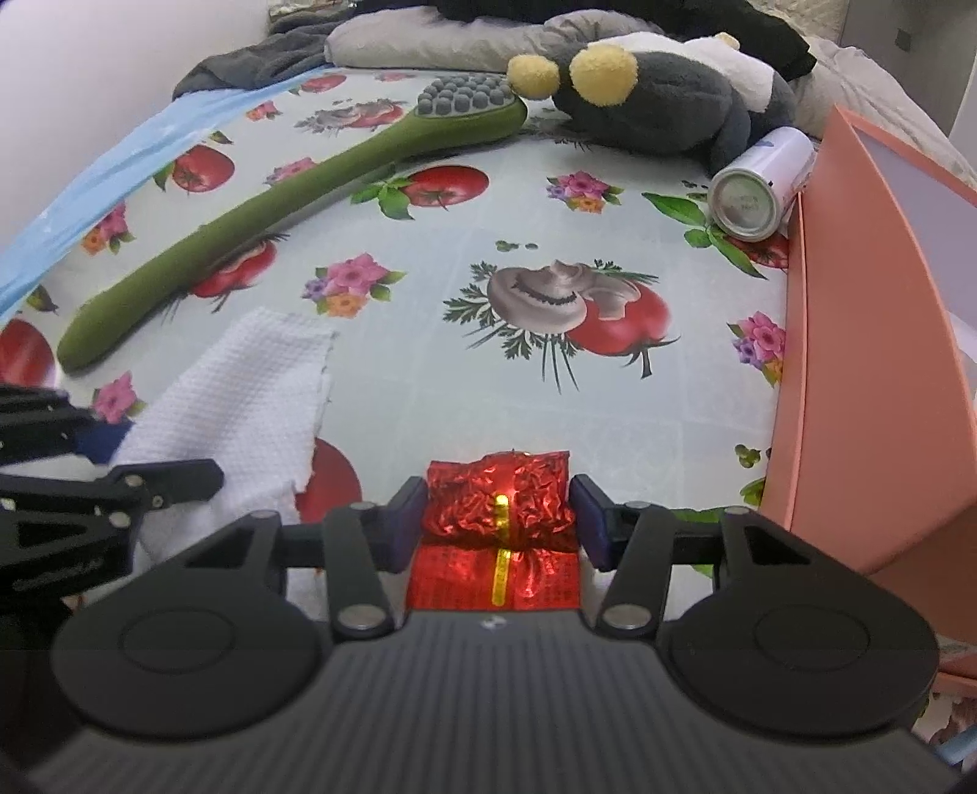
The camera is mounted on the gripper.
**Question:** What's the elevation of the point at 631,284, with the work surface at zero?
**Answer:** 0.0 cm

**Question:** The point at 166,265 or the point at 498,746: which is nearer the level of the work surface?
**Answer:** The point at 166,265

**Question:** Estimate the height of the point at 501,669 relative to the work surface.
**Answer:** 11.0 cm

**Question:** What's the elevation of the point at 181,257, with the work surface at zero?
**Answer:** 2.1 cm

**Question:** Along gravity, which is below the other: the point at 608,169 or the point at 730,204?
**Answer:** The point at 608,169

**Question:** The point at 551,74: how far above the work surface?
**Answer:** 6.5 cm

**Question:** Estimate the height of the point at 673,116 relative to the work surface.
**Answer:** 6.2 cm

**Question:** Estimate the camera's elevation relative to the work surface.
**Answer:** 17.3 cm

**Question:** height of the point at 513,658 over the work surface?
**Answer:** 10.9 cm

